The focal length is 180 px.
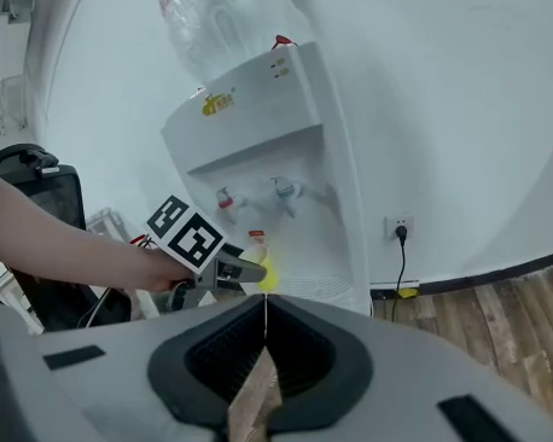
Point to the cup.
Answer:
(269, 278)

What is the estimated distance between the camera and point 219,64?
244mm

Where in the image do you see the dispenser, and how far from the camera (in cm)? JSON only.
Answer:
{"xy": [262, 178], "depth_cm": 26.7}

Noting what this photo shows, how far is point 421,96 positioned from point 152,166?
3.173 feet

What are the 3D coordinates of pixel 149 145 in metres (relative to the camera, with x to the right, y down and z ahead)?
(-0.535, -0.306, 0.624)

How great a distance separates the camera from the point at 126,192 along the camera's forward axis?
2.841 ft

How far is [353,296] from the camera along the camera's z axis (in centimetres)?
34.4

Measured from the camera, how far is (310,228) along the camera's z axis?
0.302m

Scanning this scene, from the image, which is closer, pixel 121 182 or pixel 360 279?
pixel 360 279

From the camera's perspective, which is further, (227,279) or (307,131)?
(227,279)

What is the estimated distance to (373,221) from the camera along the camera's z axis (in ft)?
1.736

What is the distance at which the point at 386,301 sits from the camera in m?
0.673

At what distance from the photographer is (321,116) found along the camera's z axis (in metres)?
0.185

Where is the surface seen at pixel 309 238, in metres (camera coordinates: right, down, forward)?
(0.058, 0.031, 0.316)

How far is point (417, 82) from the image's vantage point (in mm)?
288

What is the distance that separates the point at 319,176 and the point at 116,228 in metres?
1.424

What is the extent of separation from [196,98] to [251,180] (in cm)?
14.9

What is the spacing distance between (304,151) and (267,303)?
0.186 m
